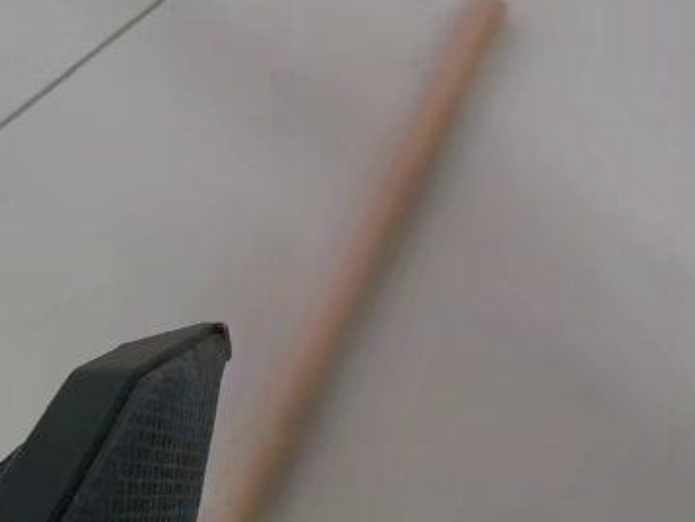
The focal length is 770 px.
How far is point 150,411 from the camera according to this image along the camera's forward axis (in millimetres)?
78

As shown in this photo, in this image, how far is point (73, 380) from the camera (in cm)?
7.8

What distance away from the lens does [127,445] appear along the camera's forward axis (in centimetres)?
7.1

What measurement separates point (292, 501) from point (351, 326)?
36 mm

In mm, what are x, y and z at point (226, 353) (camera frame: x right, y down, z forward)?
(-17, 14, 114)

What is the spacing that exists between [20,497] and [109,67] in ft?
0.47

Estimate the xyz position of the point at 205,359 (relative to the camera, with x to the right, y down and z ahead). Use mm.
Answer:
(-17, 12, 96)

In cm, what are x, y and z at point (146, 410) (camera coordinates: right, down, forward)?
(-1.9, 1.5, 7.7)

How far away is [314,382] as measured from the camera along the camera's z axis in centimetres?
15.6

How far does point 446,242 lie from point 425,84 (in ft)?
0.12

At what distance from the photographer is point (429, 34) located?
0.566ft

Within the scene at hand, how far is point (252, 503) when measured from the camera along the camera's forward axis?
0.15 metres

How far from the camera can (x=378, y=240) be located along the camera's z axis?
0.16 meters

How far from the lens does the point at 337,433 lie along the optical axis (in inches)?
5.96

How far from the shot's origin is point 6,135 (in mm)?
191
